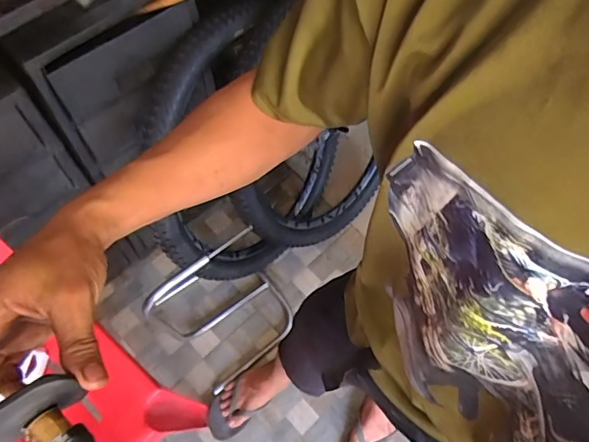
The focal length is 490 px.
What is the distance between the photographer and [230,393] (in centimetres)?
129.9

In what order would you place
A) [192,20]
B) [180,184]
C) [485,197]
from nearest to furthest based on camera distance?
[485,197]
[180,184]
[192,20]

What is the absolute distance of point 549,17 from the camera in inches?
7.56

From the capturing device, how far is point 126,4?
908 mm

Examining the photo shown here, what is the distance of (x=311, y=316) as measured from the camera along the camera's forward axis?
29.27 inches

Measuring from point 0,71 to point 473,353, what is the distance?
827 millimetres

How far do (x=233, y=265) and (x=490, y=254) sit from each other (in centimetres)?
108.5

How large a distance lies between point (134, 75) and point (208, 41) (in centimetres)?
16.5

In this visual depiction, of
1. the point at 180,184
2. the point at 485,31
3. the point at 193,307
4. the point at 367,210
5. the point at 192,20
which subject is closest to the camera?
the point at 485,31

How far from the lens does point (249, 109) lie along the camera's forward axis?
1.397ft

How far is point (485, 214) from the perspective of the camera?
254mm

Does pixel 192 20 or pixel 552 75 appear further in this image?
pixel 192 20

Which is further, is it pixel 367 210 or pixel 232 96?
pixel 367 210

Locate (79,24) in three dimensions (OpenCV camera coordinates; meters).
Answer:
(-0.380, -0.346, 0.863)

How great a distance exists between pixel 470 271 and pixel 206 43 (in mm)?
861

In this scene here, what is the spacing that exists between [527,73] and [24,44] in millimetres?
833

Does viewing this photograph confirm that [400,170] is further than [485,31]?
Yes

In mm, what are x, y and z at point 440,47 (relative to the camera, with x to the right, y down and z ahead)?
(73, -86, 244)

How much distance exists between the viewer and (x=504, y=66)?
213 millimetres

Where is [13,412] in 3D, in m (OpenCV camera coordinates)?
(-0.163, 0.111, 0.284)

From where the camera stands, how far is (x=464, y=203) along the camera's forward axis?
26.4cm

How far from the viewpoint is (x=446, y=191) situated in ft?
0.898

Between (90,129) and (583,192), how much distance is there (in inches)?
39.13
